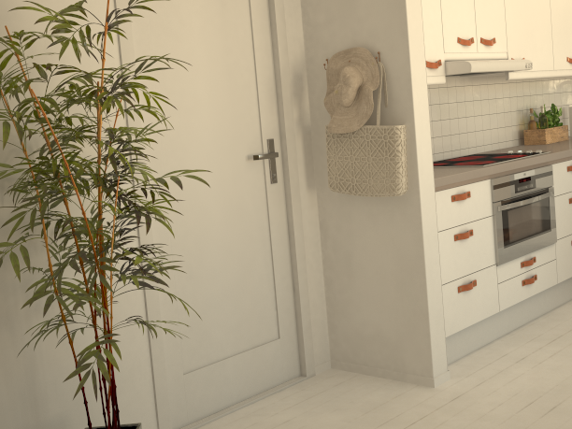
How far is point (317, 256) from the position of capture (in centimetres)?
409

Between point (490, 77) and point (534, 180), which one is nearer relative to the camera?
point (534, 180)

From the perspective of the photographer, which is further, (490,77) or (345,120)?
(490,77)

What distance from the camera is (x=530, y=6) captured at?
498 cm

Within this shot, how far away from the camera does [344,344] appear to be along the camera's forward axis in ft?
13.5

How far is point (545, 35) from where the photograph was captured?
5.12 meters

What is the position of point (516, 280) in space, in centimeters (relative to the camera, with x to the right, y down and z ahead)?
(123, 35, 443)

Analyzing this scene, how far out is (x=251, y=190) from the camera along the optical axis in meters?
3.81

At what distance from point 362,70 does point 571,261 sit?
2039mm

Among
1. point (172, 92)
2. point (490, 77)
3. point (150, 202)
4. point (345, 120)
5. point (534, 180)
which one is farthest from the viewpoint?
point (490, 77)

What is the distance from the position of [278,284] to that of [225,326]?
1.21 feet

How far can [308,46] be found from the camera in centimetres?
397

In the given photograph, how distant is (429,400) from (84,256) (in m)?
1.84

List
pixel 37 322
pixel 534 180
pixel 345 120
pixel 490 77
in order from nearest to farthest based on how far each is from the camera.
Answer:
1. pixel 37 322
2. pixel 345 120
3. pixel 534 180
4. pixel 490 77

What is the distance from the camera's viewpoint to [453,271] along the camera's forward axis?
3.97m

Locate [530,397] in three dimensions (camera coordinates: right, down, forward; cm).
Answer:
(104, 78, 354)

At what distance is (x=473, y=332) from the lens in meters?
4.22

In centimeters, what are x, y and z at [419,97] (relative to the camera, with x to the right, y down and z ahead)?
(59, -52, 364)

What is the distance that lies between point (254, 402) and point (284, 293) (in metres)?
0.52

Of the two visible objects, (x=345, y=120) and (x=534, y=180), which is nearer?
(x=345, y=120)

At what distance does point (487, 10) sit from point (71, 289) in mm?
2964

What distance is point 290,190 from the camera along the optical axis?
393cm

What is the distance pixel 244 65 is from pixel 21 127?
150 cm
